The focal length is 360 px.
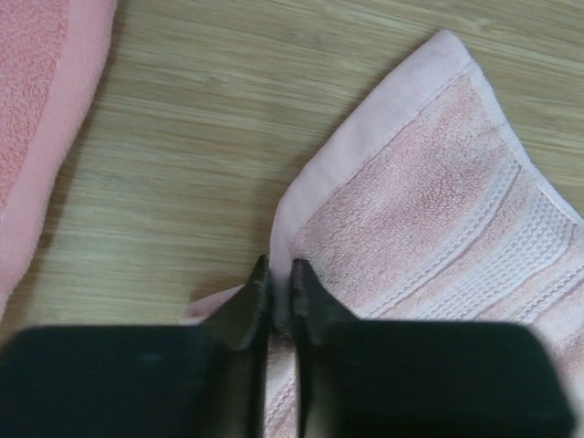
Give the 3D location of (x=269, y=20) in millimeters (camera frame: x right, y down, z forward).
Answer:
(-8, -70, 125)

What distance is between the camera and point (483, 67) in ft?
0.47

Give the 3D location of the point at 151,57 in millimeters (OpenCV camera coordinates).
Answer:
(-49, -57, 122)

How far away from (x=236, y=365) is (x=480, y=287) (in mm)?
156

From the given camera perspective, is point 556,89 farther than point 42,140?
Yes

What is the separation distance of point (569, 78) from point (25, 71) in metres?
0.20

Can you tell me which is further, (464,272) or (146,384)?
(464,272)

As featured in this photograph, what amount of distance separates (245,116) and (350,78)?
4.3 centimetres

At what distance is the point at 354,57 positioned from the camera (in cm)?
13.3

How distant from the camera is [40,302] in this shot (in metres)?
0.14

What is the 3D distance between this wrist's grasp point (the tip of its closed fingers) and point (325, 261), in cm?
1.7

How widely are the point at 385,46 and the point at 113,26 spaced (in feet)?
0.31

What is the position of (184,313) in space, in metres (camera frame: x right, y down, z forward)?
(-0.047, 0.041, 0.157)

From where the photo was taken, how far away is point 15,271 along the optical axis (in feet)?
0.42

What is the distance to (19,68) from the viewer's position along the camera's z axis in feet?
0.36

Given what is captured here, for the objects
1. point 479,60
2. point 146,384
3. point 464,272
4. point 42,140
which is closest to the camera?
point 146,384

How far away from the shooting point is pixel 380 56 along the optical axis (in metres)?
0.13

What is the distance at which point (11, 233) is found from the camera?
0.406 ft

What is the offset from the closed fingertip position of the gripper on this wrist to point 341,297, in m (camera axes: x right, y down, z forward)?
(0.025, 0.015, 0.008)

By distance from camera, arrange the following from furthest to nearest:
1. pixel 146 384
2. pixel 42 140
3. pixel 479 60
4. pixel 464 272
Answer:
pixel 464 272 > pixel 479 60 > pixel 42 140 > pixel 146 384

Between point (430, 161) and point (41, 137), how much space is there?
5.64 inches

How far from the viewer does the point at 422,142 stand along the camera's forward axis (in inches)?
5.66

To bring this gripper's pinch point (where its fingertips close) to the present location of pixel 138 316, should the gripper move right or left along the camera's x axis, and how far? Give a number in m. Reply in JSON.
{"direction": "left", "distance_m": 0.063}

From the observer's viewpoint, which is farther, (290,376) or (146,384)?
(290,376)

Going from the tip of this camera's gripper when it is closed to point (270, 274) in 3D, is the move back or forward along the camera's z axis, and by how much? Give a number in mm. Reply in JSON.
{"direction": "back", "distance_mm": 26}

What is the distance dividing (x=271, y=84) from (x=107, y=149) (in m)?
0.07

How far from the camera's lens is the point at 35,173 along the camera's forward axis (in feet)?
0.40
